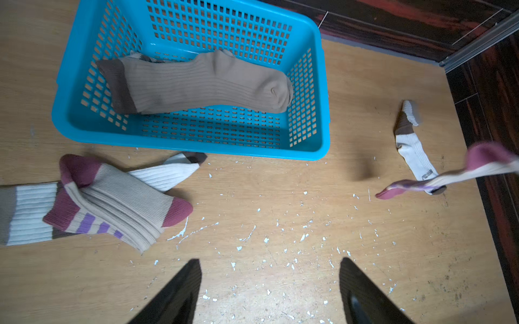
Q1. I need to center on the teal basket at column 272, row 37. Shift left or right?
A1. Right!

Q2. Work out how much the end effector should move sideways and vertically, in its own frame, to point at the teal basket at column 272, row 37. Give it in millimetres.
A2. To line the gripper up with the teal basket at column 272, row 37 in its own frame, it should move 19 mm right and 132 mm up.

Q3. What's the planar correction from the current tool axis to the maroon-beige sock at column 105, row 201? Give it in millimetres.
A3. Move the gripper 216 mm left and 68 mm down.

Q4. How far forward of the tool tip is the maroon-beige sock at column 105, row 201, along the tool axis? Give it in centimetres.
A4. Approx. 14 cm.

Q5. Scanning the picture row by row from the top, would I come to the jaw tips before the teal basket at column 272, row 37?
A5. No.

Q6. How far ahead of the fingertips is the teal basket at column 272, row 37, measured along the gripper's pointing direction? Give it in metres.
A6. Approx. 0.36 m.

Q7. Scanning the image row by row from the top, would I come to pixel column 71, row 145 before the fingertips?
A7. Yes.

